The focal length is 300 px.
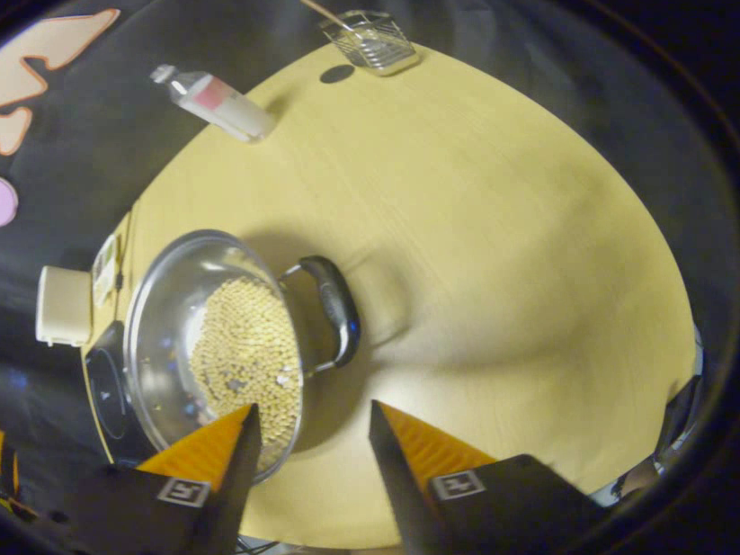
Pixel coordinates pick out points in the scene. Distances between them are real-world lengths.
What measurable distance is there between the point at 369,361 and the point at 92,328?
2.521 ft

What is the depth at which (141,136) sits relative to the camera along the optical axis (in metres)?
0.344

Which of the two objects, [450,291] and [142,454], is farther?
[142,454]

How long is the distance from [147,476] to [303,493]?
0.806 ft

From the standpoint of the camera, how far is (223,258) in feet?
0.844

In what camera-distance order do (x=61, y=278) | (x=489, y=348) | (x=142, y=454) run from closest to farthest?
(x=489, y=348), (x=142, y=454), (x=61, y=278)

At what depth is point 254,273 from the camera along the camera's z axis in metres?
0.268

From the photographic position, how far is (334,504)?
199 millimetres

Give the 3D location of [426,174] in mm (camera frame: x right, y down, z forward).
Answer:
(55, -105, 243)

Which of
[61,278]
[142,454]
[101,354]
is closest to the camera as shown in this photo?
[142,454]

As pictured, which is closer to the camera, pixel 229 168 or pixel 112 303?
pixel 229 168

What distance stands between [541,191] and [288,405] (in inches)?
12.31

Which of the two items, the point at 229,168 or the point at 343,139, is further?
the point at 229,168

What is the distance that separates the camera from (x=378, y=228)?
249 millimetres

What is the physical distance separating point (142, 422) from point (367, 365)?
0.898 feet

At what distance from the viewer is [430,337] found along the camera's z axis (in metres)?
0.213

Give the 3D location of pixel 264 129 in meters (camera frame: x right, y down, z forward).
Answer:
(-0.129, -0.230, 0.324)

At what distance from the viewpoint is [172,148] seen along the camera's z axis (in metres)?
0.421

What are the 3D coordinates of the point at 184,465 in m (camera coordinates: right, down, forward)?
(-0.061, 0.077, 0.065)

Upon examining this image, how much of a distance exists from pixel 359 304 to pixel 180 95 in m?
0.333

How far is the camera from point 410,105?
0.868 ft

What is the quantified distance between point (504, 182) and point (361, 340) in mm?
195

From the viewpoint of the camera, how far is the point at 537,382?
0.175m
